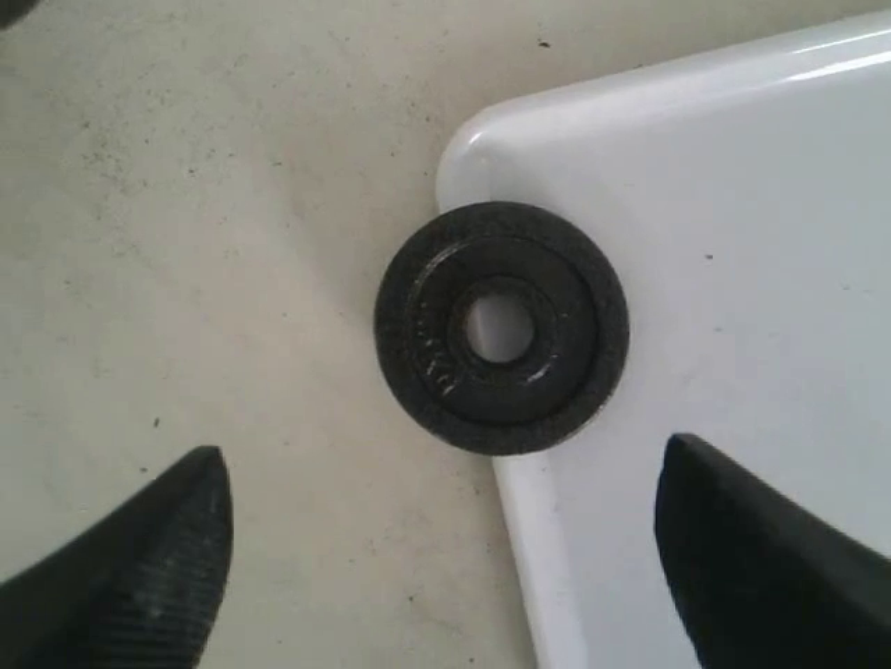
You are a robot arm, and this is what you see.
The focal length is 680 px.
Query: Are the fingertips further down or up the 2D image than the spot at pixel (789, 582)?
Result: Up.
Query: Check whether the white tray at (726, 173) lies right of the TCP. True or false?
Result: True.
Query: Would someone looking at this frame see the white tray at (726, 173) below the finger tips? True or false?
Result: False.
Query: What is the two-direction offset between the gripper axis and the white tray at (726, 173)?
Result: Right 10.3 cm / up 3.0 cm.
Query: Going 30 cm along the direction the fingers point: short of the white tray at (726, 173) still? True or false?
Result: False.
